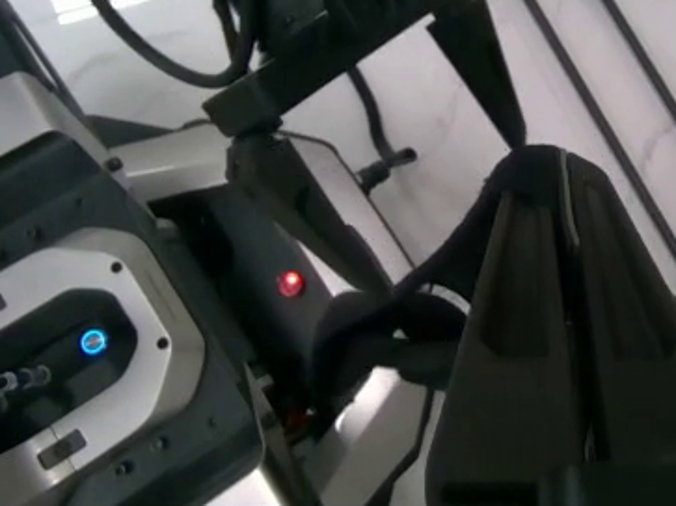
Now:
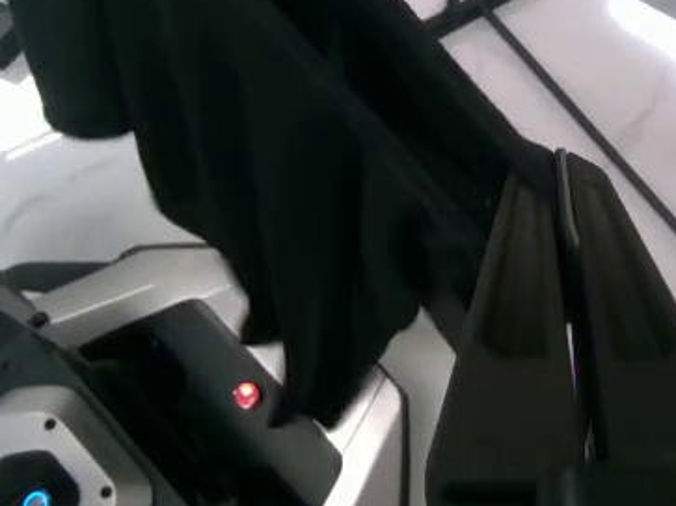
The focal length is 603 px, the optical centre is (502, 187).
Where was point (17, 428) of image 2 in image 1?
[85, 265]
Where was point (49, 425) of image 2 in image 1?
[115, 268]
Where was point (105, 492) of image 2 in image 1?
[161, 343]
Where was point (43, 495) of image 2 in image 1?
[101, 335]
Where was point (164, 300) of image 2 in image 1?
[223, 176]
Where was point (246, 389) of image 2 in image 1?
[291, 278]
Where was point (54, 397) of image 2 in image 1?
[123, 242]
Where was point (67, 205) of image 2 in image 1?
[133, 70]
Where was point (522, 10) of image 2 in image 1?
out of view
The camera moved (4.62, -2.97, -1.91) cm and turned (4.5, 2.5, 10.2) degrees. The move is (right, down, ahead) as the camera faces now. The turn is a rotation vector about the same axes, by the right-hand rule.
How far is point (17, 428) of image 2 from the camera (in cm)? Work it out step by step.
In image 1: (85, 265)
Lens distortion: too large to triangulate
Estimated depth ≈ 39.1 cm
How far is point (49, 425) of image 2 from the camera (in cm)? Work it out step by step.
In image 1: (115, 268)
Lens distortion: too large to triangulate
Estimated depth ≈ 39.4 cm
